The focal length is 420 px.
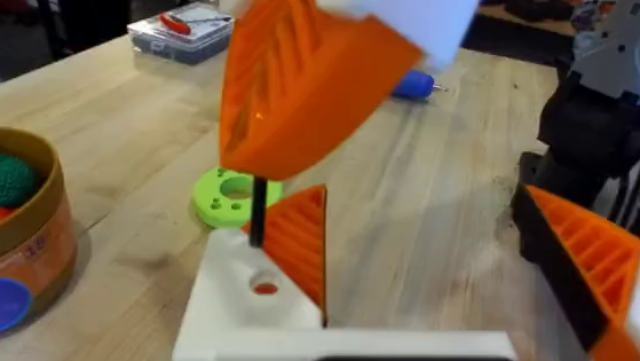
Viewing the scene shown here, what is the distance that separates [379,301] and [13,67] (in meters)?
2.928

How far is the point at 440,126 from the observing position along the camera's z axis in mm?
602

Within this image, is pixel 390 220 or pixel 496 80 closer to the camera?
pixel 390 220

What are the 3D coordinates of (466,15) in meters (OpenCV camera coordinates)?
(0.032, -0.036, 0.092)

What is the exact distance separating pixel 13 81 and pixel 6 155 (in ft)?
1.116

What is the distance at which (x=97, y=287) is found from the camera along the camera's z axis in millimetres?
333

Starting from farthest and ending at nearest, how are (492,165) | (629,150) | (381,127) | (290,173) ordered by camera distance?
(381,127)
(492,165)
(629,150)
(290,173)

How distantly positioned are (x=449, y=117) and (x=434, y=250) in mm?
291

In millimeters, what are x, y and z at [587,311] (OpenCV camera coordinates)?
(75, 36, 116)

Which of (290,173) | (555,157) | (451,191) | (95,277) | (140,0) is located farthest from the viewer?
(140,0)

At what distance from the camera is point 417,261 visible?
389 millimetres

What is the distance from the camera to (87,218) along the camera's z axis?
39.3cm

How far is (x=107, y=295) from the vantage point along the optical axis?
32.8 cm

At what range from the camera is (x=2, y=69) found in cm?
244.1

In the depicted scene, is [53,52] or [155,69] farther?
[53,52]

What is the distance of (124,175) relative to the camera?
448 mm

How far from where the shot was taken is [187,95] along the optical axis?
23.87 inches

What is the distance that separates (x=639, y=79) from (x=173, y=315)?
406 mm

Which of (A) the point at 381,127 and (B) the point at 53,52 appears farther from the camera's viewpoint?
(B) the point at 53,52

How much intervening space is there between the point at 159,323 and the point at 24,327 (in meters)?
0.094

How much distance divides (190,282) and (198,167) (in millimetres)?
163

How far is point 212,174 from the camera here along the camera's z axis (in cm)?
43.2

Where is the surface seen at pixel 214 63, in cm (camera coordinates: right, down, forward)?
(-17.7, -19.7, 70.4)
